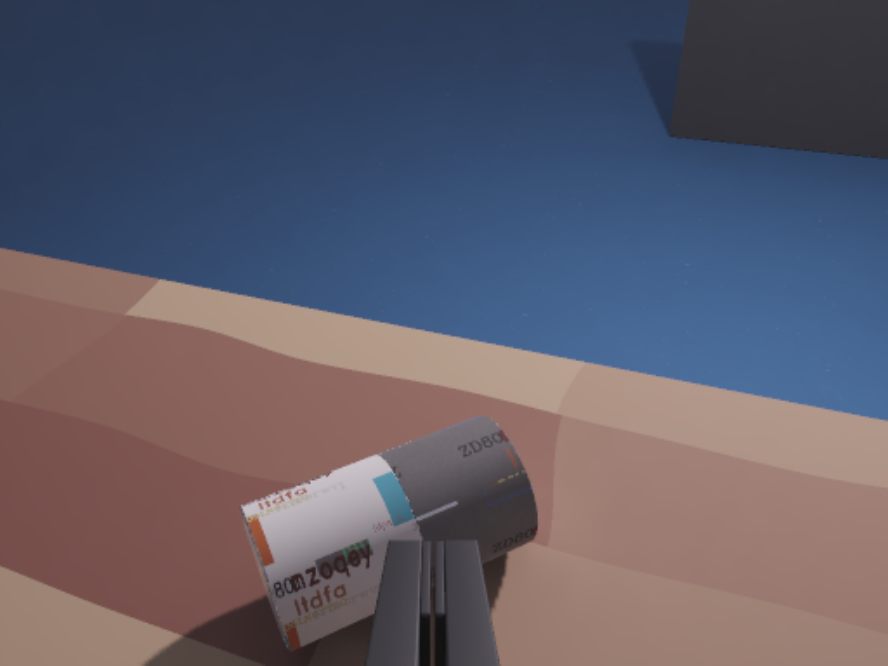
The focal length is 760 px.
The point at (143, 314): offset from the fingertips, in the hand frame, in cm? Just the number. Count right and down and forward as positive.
(-10.7, -1.0, 15.7)

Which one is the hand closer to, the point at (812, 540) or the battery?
battery

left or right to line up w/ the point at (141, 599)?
left

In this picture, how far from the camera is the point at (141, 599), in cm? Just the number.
18.3

